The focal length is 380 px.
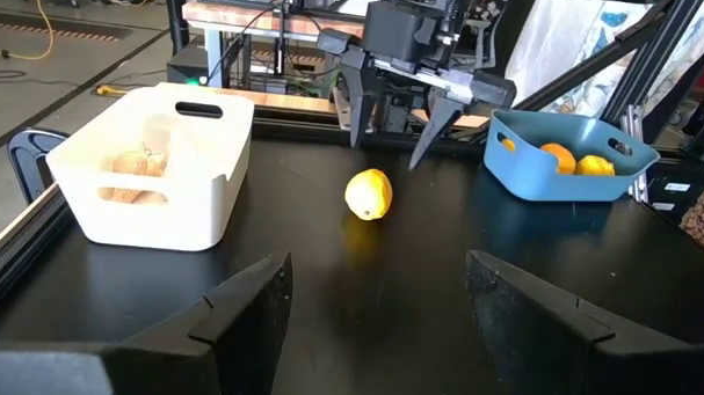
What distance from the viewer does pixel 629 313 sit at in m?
0.36

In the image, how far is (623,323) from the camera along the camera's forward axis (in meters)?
0.07

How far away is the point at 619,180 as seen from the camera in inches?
19.56

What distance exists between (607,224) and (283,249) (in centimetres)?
42.0

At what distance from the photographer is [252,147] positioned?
1.726 feet

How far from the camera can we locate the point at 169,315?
28.7 centimetres

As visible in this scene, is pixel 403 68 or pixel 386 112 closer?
pixel 403 68

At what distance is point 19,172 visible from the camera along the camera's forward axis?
421 millimetres

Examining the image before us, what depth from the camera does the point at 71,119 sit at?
2314mm

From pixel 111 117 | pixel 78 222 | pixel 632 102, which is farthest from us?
pixel 632 102

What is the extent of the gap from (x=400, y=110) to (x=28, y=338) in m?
0.49

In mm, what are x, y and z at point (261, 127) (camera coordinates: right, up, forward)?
(-136, 104, 563)

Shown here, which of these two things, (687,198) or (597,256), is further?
(687,198)

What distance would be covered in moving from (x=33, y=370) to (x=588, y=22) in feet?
11.62

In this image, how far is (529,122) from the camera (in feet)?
1.89

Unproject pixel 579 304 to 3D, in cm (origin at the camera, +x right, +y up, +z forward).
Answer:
(4.4, -2.1, 7.2)

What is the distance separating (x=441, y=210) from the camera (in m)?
0.46

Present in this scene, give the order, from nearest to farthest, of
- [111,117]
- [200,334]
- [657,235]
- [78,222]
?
[200,334] < [78,222] < [111,117] < [657,235]

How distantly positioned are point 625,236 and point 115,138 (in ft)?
1.99

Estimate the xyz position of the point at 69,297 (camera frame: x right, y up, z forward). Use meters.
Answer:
(-0.221, -0.078, 0.286)

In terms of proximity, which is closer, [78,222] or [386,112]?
[78,222]

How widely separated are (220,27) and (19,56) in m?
2.75

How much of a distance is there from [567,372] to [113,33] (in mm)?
4836
